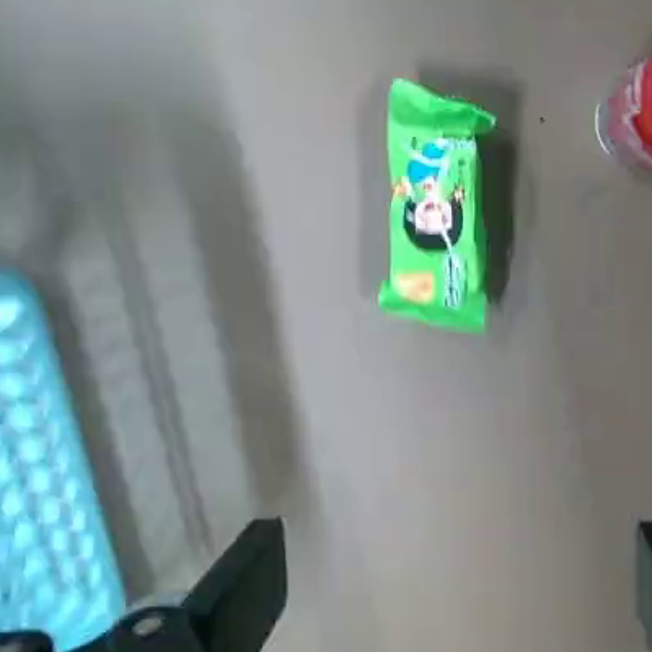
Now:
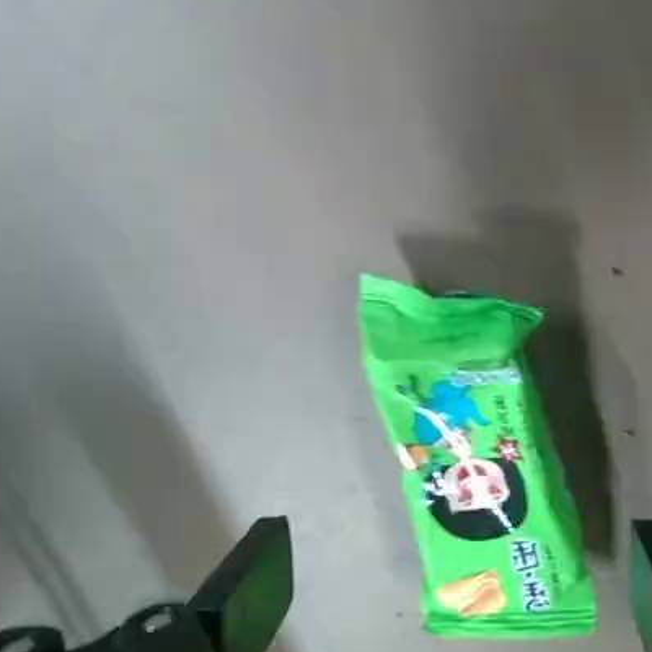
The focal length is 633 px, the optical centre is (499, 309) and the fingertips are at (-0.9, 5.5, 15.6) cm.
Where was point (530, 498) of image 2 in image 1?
[463, 228]
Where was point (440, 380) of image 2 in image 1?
[430, 142]
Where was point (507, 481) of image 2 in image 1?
[453, 215]
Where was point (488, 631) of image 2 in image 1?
[418, 315]
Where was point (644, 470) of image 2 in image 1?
[533, 245]
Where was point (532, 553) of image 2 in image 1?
[456, 265]
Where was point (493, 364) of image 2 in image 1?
[462, 137]
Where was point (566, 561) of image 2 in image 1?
[474, 275]
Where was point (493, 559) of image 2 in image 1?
[432, 265]
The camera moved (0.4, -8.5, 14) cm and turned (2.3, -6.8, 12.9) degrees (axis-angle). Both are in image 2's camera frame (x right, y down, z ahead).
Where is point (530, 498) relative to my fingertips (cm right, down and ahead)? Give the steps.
Match in image 1: (463, 228)
Lens distortion: small
Without the rotation = (463, 228) rotated by (-2.3, 6.8, -12.9) degrees = (523, 255)
Disparity in y = 255 − 498 = -243 px
Pixels from centre = 255 − 309 = -54 px
Depth = (focal length × move down − pixels from centre × move ahead) / disparity = (633 × (-8.5) − (-54) × 14) / (-243) = (-5380.5 − (-756)) / (-243) = -4624.5 / (-243) = 19.0 cm
Right of the camera = (x − centre x) × depth / focal length = (530 − 499) × 19.0 / 633 = 0.9 cm
Down from the camera = (y − centre y) × depth / focal length = (498 − 309) × 19.0 / 633 = 5.7 cm
From the fingertips = (right, down, depth) − fingertips = (0.9, 5.7, 19.0) − (-0.9, 5.5, 15.6) = (1.8, 0.2, 3.4) cm
Is that point where the fingertips would close? no
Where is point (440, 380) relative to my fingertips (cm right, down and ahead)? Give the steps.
Match in image 1: (430, 142)
Lens distortion: small
Without the rotation = (430, 142) rotated by (-2.3, 6.8, -12.9) degrees = (473, 181)
Disparity in y = 181 − 380 = -199 px
Pixels from centre = 181 − 309 = -128 px
Depth = (focal length × move down − pixels from centre × move ahead) / disparity = (633 × (-8.5) − (-128) × 14) / (-199) = (-5380.5 − (-1792)) / (-199) = -3588.5 / (-199) = 18.0 cm
Right of the camera = (x − centre x) × depth / focal length = (440 − 499) × 18.0 / 633 = -1.7 cm
Down from the camera = (y − centre y) × depth / focal length = (380 − 309) × 18.0 / 633 = 2.0 cm
From the fingertips = (right, down, depth) − fingertips = (-1.7, 2.0, 18.0) − (-0.9, 5.5, 15.6) = (-0.8, -3.5, 2.4) cm
Is that point where the fingertips would close? no
